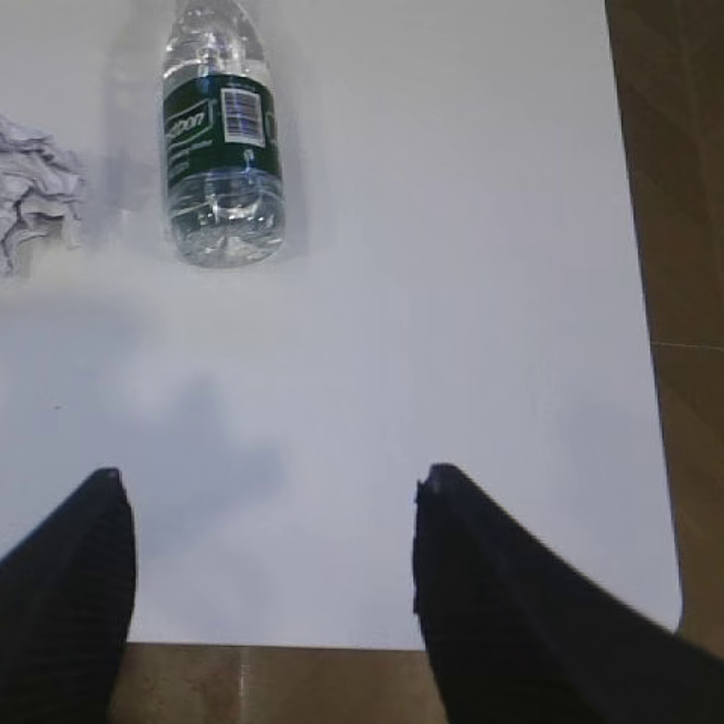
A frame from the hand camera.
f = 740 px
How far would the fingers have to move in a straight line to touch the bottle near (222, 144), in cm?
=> 27.0
